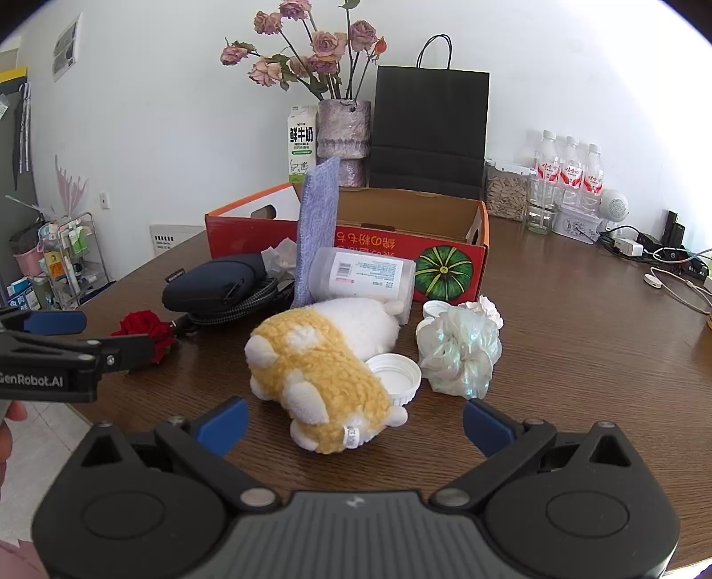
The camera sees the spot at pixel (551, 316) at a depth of 32.4 centimetres.
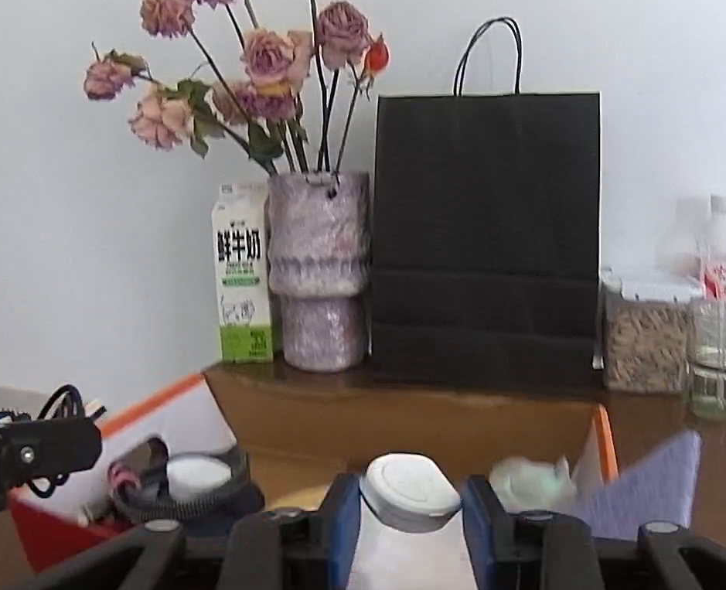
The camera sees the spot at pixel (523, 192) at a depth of 59.0 centimetres.
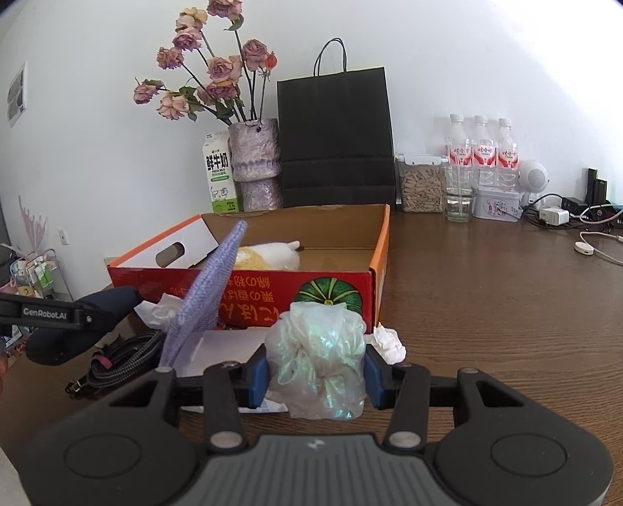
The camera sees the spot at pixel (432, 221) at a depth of 57.3 centimetres.
